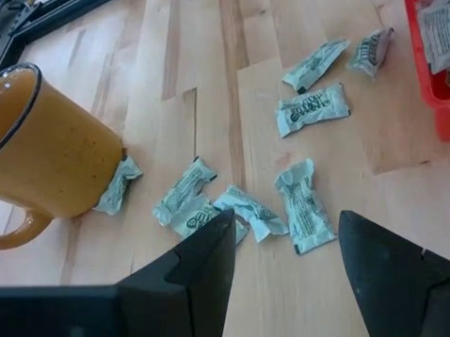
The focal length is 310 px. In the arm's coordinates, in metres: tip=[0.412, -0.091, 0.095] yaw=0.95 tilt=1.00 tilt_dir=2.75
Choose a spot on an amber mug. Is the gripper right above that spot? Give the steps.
Amber mug: pixel (39, 152)
Spot straight below the gripper: (328, 282)
Offset right in the picture ≈ -0.187 m
Offset up in the picture ≈ 0.090 m
Picture right, in the arm's axes = (cos(yaw), sin(yaw)) = (cos(0.95), sin(0.95)) = (0.582, 0.813)
Picture up, in the arm's axes = (-sin(yaw), cos(yaw)) = (-0.813, 0.582)
Move = offset right × picture right + offset up × picture up = -0.187 × (0.582, 0.813) + 0.090 × (-0.813, 0.582) = (-0.182, -0.100) m
Goal = tip + move = (0.412, -0.091) + (-0.182, -0.100) = (0.230, -0.191) m
Distance to move = √((-0.182)² + (-0.100)²) = 0.208 m
Lined up (within 0.02 m)? 0.208 ≥ 0.02, so no
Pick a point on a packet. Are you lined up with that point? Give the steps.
Packet: pixel (311, 232)
Spot straight below the gripper: (328, 282)
Offset right in the picture ≈ -0.005 m
Offset up in the picture ≈ 0.028 m
Picture right, in the arm's axes = (cos(yaw), sin(yaw)) = (cos(0.95), sin(0.95)) = (0.582, 0.813)
Picture up, in the arm's axes = (-sin(yaw), cos(yaw)) = (-0.813, 0.582)
Move = offset right × picture right + offset up × picture up = -0.005 × (0.582, 0.813) + 0.028 × (-0.813, 0.582) = (-0.026, 0.012) m
Goal = tip + move = (0.412, -0.091) + (-0.026, 0.012) = (0.386, -0.079) m
Distance to move = √((-0.026)² + 0.012²) = 0.029 m
Lined up (within 0.02 m)? 0.029 ≥ 0.02, so no
